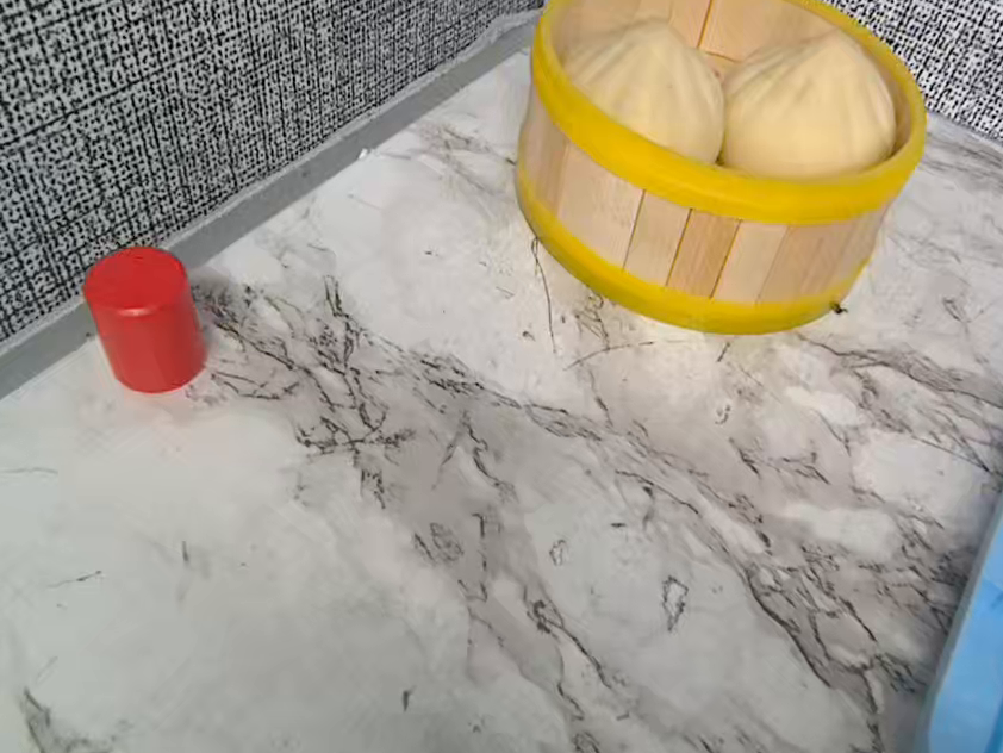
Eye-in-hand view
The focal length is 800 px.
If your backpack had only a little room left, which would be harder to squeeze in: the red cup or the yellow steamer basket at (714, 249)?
the yellow steamer basket
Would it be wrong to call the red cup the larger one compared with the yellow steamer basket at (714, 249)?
yes
